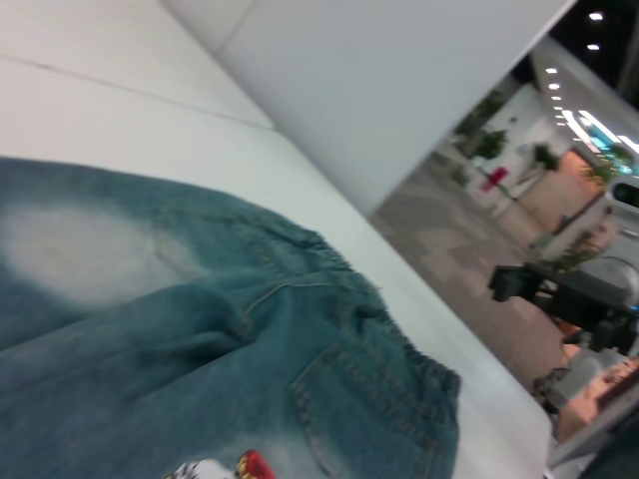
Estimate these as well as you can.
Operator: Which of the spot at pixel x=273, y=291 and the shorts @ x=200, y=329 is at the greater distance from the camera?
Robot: The spot at pixel x=273, y=291
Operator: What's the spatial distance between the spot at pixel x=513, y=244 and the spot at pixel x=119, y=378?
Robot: Around 554.8 cm
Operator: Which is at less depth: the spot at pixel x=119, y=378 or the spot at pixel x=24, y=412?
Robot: The spot at pixel x=24, y=412
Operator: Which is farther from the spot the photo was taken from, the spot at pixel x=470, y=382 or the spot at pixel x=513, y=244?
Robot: The spot at pixel x=513, y=244
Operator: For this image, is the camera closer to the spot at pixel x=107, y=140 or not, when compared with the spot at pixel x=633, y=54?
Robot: Yes
